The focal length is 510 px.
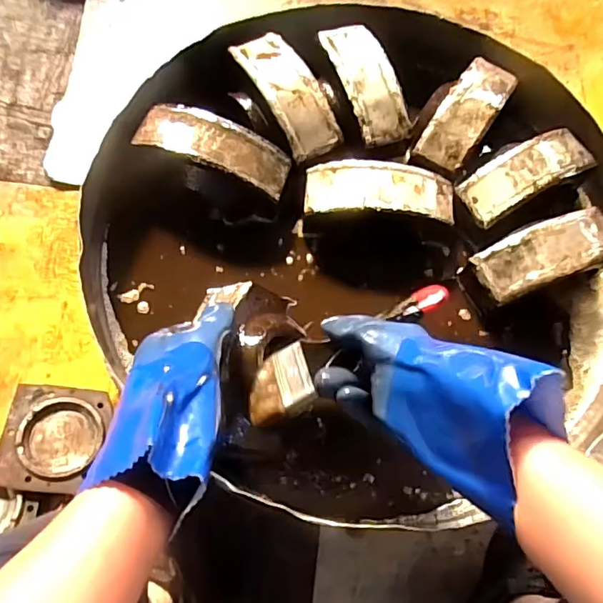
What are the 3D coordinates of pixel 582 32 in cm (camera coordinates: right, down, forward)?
(68.3, -65.3, 125.0)

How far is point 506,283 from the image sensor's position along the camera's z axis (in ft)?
1.748

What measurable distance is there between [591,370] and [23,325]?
34.85 inches

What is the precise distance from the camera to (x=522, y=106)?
655 millimetres

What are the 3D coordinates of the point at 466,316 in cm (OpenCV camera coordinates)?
(18.4, 1.7, 57.2)

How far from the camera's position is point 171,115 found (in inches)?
21.88

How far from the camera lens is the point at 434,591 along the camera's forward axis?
2.483ft

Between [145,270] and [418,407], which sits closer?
[418,407]

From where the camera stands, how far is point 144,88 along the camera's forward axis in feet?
1.847

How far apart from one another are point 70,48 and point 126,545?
3.855 feet

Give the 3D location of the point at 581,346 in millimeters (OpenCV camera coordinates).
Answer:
(311, 50, 571)

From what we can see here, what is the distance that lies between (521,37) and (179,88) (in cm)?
101.6

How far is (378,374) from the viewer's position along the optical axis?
0.406 m

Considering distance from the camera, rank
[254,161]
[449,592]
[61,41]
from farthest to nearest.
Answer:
[61,41]
[449,592]
[254,161]

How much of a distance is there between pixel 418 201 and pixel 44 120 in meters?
0.886

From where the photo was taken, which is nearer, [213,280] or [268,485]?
[268,485]

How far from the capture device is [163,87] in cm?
57.2

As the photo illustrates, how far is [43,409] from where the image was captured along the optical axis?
0.817 m

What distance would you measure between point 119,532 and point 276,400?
174mm

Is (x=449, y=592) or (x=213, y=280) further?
(x=449, y=592)

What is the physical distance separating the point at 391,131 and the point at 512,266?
0.671 ft

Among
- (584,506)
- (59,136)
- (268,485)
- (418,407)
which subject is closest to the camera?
(584,506)

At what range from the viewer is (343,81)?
0.591 metres
